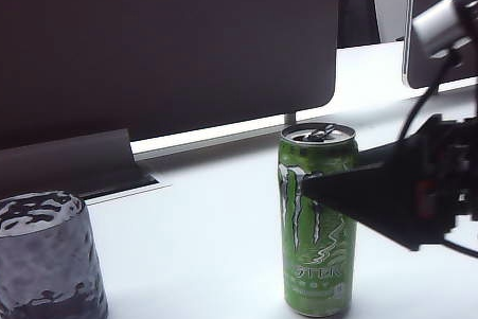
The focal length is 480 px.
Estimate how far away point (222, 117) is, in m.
0.797
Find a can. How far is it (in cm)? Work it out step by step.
Location: (318, 235)
Edges: (312, 316), (319, 123)
Span in the image = √((319 − 312)² + (316 − 123)²) = 193 px
True span ≈ 15.1 cm
Depth = focal length × true span ÷ span in the image = 480 × 15.1 ÷ 193 = 37.6 cm
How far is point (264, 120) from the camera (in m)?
0.911
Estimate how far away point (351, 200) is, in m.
0.296
